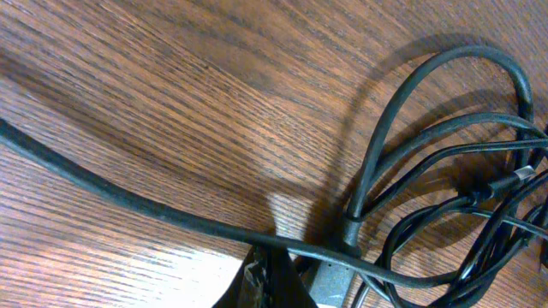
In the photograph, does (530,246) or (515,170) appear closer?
(515,170)

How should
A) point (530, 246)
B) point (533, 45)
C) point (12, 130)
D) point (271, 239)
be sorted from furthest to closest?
point (530, 246)
point (533, 45)
point (271, 239)
point (12, 130)

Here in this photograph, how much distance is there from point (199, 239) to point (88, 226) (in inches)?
1.24

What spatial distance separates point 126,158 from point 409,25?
0.096 meters

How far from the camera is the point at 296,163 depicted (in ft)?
0.302

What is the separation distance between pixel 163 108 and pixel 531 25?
13.8 cm

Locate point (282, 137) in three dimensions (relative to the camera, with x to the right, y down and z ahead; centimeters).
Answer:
(0.3, -0.5, 8.8)

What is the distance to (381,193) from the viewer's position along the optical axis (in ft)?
0.351

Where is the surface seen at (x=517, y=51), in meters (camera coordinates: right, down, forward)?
(0.096, -0.041, 0.108)

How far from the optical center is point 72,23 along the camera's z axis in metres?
0.063

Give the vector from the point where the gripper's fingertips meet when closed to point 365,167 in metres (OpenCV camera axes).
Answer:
(0.032, -0.029, 0.001)

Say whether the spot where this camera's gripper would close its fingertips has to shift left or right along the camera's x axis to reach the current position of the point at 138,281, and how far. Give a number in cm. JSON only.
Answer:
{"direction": "left", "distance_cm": 4.2}

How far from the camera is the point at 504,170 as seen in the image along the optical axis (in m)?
0.127

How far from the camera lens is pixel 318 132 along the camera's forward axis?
0.299 ft

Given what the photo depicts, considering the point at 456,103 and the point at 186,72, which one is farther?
the point at 456,103

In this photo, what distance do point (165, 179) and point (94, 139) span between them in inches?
0.82

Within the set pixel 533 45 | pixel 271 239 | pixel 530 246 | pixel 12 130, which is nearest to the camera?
pixel 12 130

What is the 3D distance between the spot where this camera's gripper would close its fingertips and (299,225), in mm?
14

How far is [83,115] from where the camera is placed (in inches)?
2.72

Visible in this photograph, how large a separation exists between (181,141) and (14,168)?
0.132 feet

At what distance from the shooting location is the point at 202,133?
0.080 m

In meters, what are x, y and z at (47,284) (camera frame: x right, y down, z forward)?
(-0.065, 0.037, 0.079)

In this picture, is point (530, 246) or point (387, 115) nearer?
point (387, 115)

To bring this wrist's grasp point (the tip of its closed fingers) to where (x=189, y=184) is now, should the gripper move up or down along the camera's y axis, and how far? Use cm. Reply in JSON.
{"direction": "up", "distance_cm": 2.5}

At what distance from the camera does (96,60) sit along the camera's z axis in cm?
6.6

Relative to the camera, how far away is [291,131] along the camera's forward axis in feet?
0.289

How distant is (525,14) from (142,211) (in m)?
0.151
